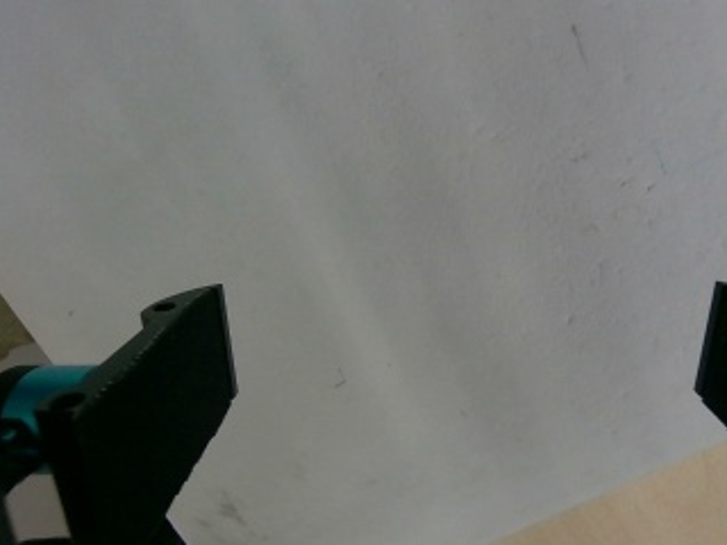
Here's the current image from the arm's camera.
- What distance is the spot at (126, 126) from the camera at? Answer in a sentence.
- By my estimate, the spot at (126, 126) is 18.6 centimetres from the camera.
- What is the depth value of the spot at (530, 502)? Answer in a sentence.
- By my estimate, the spot at (530, 502) is 21.2 centimetres from the camera.
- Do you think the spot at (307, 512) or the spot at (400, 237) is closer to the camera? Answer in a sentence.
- Of the two, the spot at (307, 512) and the spot at (400, 237), the one nearest the camera is the spot at (400, 237).
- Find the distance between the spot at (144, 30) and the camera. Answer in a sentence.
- The camera is separated from the spot at (144, 30) by 17.7 centimetres.
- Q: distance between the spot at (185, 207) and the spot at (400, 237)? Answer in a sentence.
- The spot at (400, 237) lies at a distance from the spot at (185, 207) of about 8.1 centimetres.
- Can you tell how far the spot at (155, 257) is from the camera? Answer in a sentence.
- The spot at (155, 257) appears at a camera distance of 19.7 centimetres.
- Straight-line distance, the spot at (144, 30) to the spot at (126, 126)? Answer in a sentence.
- The estimated distance from the spot at (126, 126) to the spot at (144, 30) is 3.3 centimetres.
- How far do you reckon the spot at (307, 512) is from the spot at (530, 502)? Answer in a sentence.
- In the real scene, the spot at (307, 512) and the spot at (530, 502) are separated by 9.8 centimetres, point to point.
